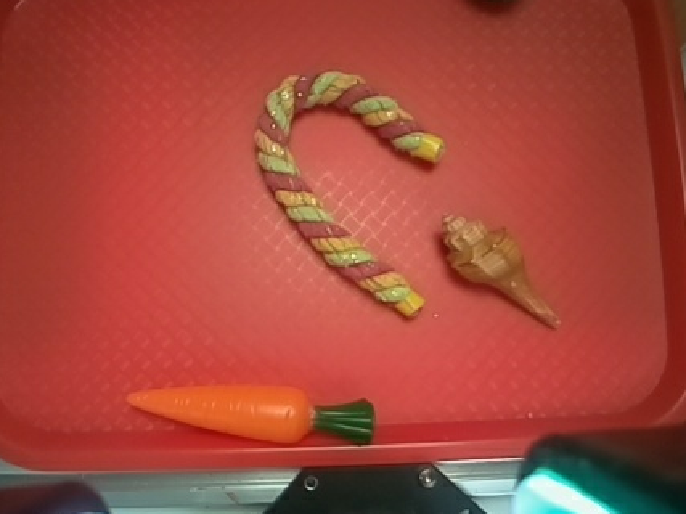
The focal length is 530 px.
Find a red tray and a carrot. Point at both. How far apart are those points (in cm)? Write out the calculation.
Red tray: pixel (2, 174), depth ≈ 28.9 cm
Carrot: pixel (249, 413), depth ≈ 26.4 cm
Offset in the image plane ≈ 19.4 cm
Depth offset = 28.9 − 26.4 = 2.5 cm
Straight-line distance = √(offset in the image plane² + depth offset²) = √(19.4² + 2.5²) = 19.6 cm
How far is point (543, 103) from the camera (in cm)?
30.1
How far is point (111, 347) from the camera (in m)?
0.285
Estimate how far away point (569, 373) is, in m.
0.293
